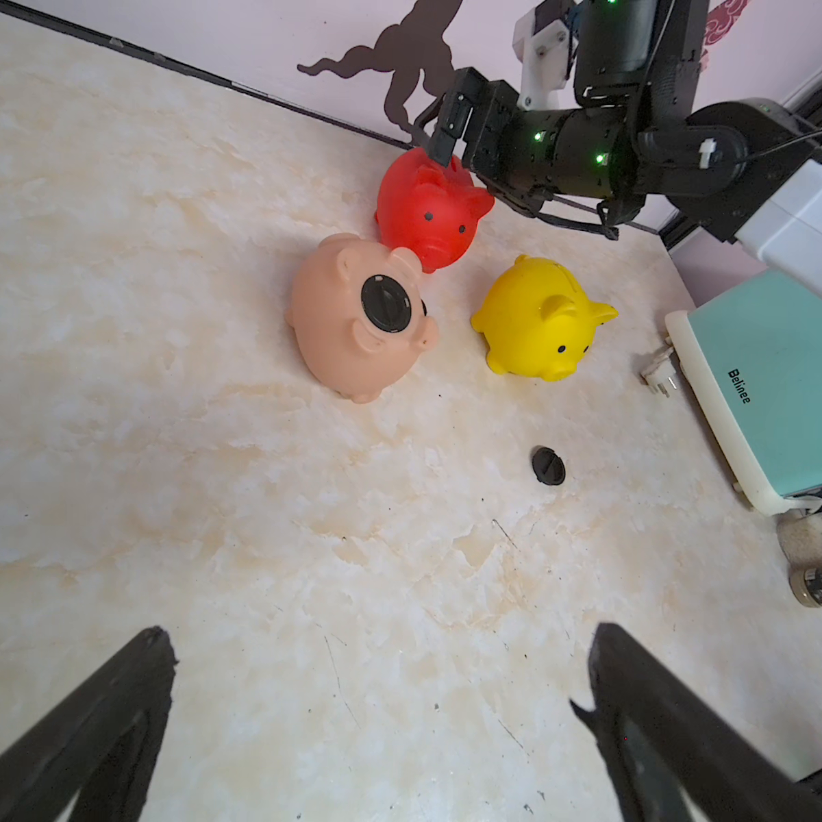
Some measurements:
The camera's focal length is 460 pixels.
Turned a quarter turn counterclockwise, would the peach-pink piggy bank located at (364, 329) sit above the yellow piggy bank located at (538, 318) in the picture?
no
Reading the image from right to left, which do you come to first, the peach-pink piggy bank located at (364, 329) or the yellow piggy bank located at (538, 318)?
the yellow piggy bank
